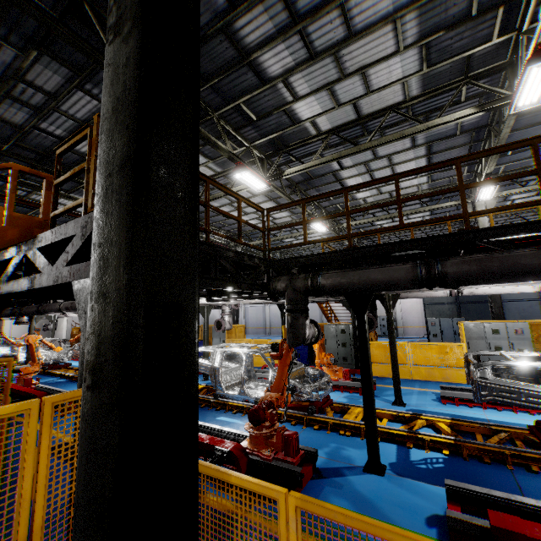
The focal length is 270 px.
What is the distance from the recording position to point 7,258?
4594mm

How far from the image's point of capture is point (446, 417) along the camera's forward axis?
6.59 metres

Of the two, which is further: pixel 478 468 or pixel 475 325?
pixel 475 325

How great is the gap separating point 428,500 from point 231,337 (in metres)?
13.7

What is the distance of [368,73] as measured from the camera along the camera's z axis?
7.26 m

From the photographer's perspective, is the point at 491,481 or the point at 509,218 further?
the point at 509,218

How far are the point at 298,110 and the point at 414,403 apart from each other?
387 inches

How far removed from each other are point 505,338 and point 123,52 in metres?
14.4

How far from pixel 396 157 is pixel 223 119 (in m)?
7.28

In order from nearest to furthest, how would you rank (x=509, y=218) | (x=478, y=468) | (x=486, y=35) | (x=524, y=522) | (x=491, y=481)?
(x=524, y=522) < (x=491, y=481) < (x=478, y=468) < (x=486, y=35) < (x=509, y=218)

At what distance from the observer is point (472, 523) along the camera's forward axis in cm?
321

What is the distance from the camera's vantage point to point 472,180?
1348 centimetres

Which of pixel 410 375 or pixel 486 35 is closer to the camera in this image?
pixel 486 35

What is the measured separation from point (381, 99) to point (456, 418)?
8.96 metres

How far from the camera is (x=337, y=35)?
625 centimetres

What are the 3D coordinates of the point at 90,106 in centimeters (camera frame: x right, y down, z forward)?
(-535, -487, 805)

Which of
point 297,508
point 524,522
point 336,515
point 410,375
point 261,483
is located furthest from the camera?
point 410,375

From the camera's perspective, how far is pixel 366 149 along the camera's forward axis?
342 inches

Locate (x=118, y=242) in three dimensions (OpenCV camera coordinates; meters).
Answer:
(-0.76, -0.14, 1.35)

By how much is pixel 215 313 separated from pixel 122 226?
40974mm

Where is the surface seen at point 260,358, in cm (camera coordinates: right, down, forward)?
(-54, 493, 1511)

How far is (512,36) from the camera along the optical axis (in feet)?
21.1

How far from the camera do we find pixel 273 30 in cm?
608
